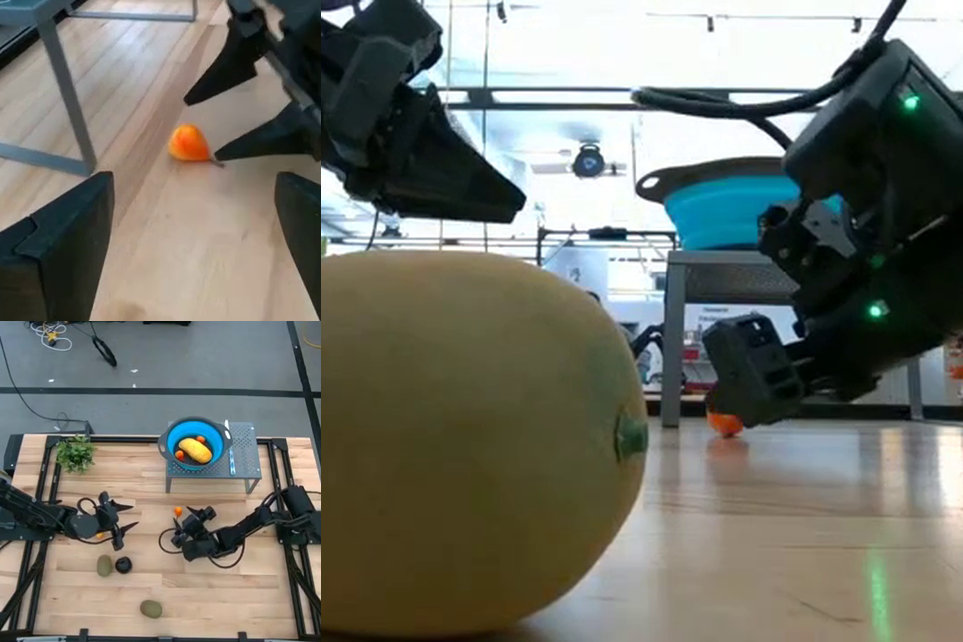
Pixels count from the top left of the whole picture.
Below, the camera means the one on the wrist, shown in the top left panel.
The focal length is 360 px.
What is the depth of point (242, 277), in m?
0.232
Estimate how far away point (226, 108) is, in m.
0.367
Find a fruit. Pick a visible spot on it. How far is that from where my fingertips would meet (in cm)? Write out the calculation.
Where the fingertips would meet: at (198, 191), depth ≈ 11.0 cm
Fruit: at (190, 143), depth ≈ 30.1 cm
Forward = object depth - fingertip depth = 30.1 - 11.0 = 19.1 cm
Right of the fingertips ≈ 1.2 cm
Down from the fingertips ≈ -0.7 cm
Distance = sqrt(forward^2 + right^2 + down^2) = sqrt(19.1^2 + 1.2^2 + (-0.7)^2) = 19.2 cm
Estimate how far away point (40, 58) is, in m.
0.505
